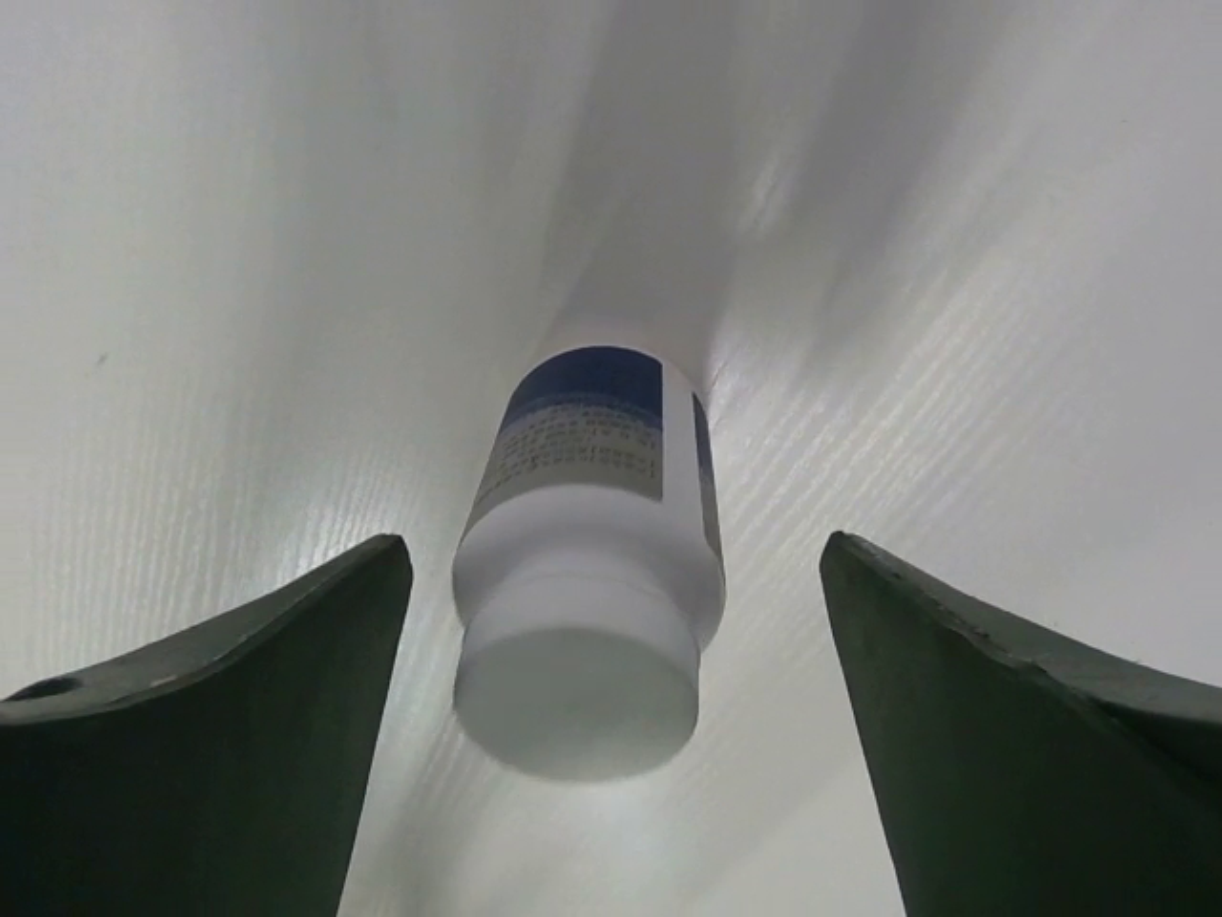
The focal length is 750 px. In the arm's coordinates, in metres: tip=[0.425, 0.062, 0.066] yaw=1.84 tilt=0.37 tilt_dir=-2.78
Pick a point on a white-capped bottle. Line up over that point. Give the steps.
White-capped bottle: at (592, 554)
Spot straight below the gripper: (613, 547)
Gap right in the picture: about -0.002 m
Gap up in the picture: about 0.019 m
Picture right, in the arm's axes = (cos(yaw), sin(yaw)) = (cos(1.84), sin(1.84)) = (-0.266, 0.964)
Picture up, in the arm's axes = (-sin(yaw), cos(yaw)) = (-0.964, -0.266)
Move = gap right * picture right + gap up * picture up = -0.002 * (-0.266, 0.964) + 0.019 * (-0.964, -0.266) = (-0.018, -0.007) m
New position = tip + move = (0.425, 0.062) + (-0.018, -0.007) = (0.407, 0.055) m
Distance to move = sqrt((-0.018)^2 + (-0.007)^2) = 0.019 m
Lined up before moving (within 0.02 m)? 0.019 < 0.02, so yes
